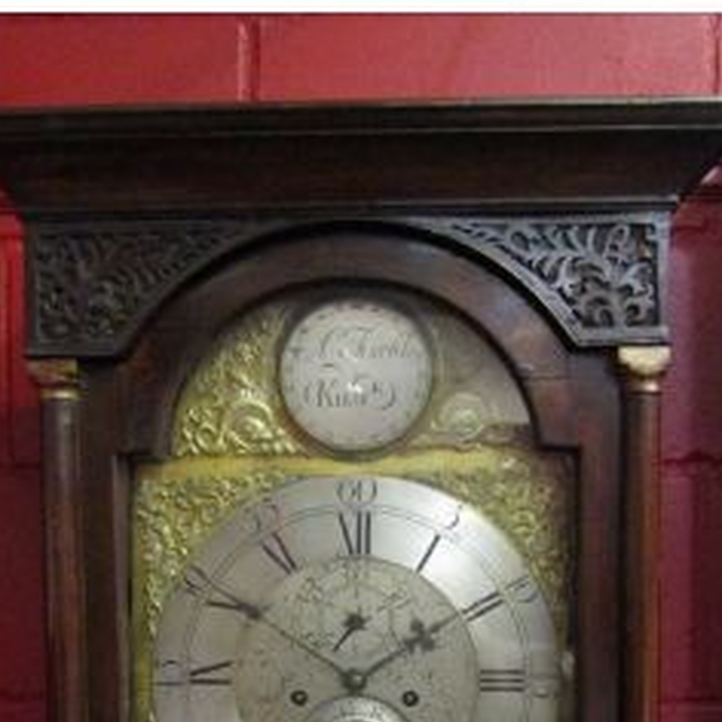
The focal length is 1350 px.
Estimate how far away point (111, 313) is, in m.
0.956
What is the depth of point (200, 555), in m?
0.982
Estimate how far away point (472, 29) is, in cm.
121.9
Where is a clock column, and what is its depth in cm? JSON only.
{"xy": [643, 665], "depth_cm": 94.9}
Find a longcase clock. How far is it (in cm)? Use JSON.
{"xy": [347, 567], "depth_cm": 98.4}
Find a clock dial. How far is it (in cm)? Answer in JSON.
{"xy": [356, 677], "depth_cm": 98.3}
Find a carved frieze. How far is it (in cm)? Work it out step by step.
Location: (163, 255)
Edge pixels: (29, 279), (659, 267)
Span in pixels = sqrt((659 - 29)^2 + (279 - 267)^2) = 630 px
Physical span: about 44.7 cm
Distance = focal length * physical span / span in pixels = 1350 * 44.7 / 630 = 95.8 cm
